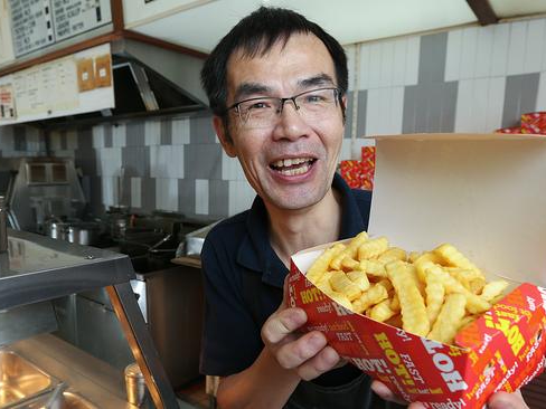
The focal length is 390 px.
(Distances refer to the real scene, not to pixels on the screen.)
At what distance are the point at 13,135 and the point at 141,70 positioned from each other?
307 centimetres

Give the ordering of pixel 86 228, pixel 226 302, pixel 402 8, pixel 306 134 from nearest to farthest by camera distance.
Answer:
pixel 306 134 < pixel 226 302 < pixel 402 8 < pixel 86 228

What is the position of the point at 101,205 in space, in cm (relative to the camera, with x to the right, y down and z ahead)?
(-195, 1, 426)

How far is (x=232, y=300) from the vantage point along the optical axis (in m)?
1.23

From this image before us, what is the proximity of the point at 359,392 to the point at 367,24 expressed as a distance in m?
1.85

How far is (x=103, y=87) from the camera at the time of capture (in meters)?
2.67

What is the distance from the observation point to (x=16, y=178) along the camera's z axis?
3.81 meters

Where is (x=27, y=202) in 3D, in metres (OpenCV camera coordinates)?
(-2.55, -0.02, 3.83)

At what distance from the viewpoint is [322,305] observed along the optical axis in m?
0.64

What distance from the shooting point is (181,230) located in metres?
3.10

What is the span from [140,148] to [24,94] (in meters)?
1.12

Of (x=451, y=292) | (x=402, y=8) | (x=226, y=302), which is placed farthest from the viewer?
(x=402, y=8)

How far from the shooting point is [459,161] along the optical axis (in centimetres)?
89

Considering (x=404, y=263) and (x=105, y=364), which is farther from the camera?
(x=105, y=364)

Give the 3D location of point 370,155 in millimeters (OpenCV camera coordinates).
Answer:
(559, -281, 2298)

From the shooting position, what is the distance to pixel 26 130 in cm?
484

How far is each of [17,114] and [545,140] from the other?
403 centimetres

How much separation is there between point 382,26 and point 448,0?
1.32 feet

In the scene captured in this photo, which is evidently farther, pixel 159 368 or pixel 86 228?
pixel 86 228

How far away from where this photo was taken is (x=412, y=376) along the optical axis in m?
0.58

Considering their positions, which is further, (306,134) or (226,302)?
(226,302)

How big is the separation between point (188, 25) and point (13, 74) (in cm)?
218

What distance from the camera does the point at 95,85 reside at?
8.94 ft
